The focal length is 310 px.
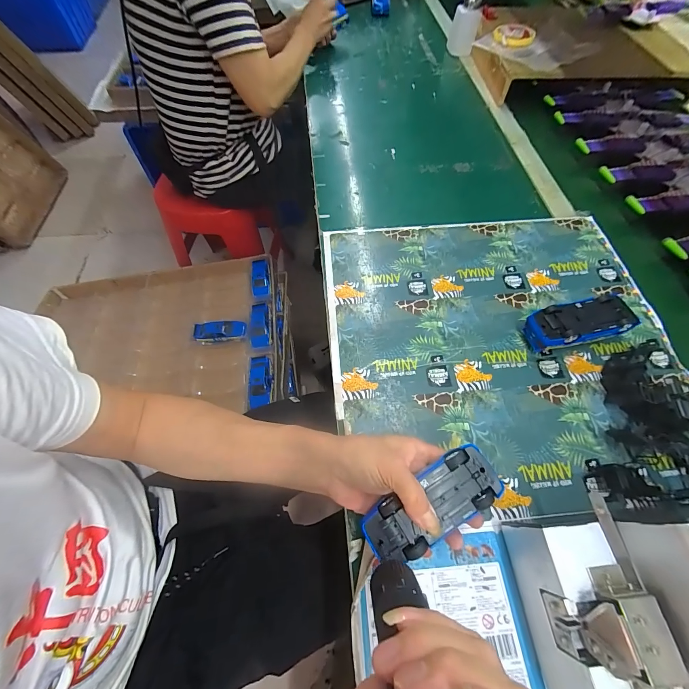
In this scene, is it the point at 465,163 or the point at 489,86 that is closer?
the point at 465,163

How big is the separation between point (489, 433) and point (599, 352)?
200mm

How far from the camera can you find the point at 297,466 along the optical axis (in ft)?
1.00

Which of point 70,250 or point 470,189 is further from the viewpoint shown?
point 70,250

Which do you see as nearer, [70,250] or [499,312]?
[499,312]

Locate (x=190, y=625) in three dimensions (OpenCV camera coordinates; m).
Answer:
(-0.182, 0.332, 0.371)

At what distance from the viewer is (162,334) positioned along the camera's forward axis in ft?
2.80

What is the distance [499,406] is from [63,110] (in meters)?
2.81

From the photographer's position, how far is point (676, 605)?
211mm

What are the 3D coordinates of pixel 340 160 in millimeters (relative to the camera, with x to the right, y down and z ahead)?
(-7, -357, 610)

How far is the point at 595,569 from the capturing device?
0.788 ft

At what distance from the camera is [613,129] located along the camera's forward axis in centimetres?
62.5

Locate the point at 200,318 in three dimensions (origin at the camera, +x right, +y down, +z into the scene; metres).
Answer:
(-0.405, -0.074, 0.882)

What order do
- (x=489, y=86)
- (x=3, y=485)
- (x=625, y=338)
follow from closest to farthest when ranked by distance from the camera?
(x=3, y=485) → (x=625, y=338) → (x=489, y=86)

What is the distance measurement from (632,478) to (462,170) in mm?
551

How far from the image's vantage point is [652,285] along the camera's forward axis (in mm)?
516

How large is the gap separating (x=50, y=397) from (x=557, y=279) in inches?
24.34

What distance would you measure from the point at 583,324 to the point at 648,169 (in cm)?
42.7

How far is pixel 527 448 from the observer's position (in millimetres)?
359

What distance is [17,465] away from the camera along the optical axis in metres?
0.23

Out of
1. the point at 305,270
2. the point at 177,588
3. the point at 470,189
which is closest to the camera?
the point at 177,588

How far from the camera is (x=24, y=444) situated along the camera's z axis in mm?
242

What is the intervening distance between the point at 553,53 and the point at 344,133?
1.661 ft
